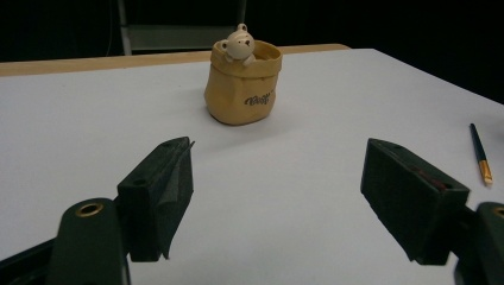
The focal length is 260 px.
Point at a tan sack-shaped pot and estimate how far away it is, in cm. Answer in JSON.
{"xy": [240, 93], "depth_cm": 27.5}
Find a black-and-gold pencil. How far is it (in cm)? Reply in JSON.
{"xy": [478, 146], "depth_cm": 33.1}
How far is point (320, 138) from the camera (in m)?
0.306
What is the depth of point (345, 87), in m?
0.440
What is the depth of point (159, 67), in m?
0.400
